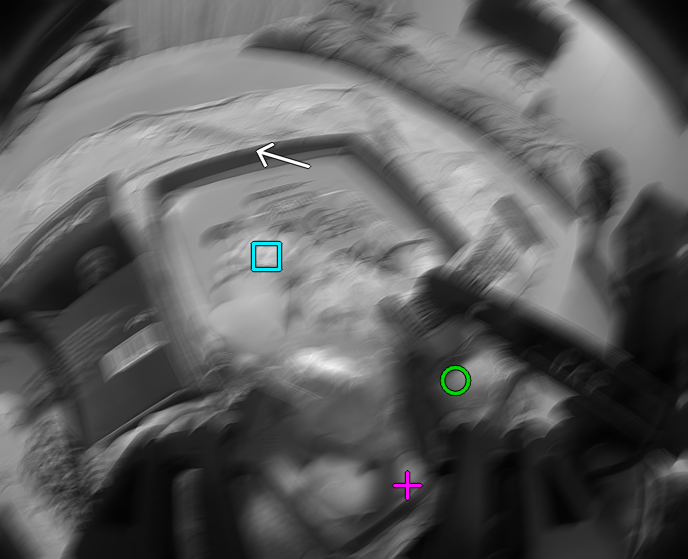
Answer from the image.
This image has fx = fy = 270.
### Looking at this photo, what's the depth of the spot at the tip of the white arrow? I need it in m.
About 0.221 m.

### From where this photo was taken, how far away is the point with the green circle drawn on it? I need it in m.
About 0.145 m.

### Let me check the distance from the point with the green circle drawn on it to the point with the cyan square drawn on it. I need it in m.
About 0.137 m.

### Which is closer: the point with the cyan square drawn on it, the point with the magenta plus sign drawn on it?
The point with the magenta plus sign drawn on it.

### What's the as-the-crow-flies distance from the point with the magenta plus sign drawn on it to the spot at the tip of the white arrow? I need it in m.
About 0.290 m.

